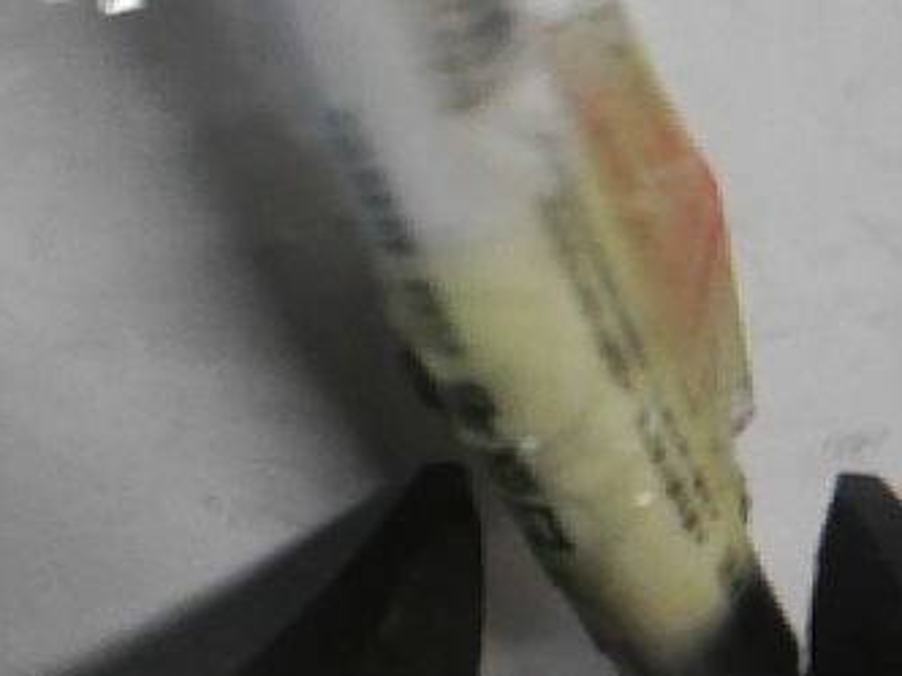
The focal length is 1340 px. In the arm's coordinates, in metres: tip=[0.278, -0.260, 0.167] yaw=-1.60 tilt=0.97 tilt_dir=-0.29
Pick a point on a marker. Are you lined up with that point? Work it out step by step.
Marker: pixel (566, 405)
Going straight down, the gripper lands at: (641, 565)
Error right in the picture ≈ -0.017 m
Error up in the picture ≈ 0.002 m
Picture right, in the arm's axes = (cos(yaw), sin(yaw)) = (cos(-1.60), sin(-1.60)) = (-0.029, -1.000)
Picture up, in the arm's axes = (-sin(yaw), cos(yaw)) = (1.000, -0.029)
Move = error right × picture right + error up × picture up = -0.017 × (-0.029, -1.000) + 0.002 × (1.000, -0.029) = (0.002, 0.017) m
Goal = tip + move = (0.278, -0.260) + (0.002, 0.017) = (0.280, -0.243) m
Distance to move = √(0.002² + 0.017²) = 0.017 m
Lined up (within 0.02 m)? 0.017 < 0.02, so yes
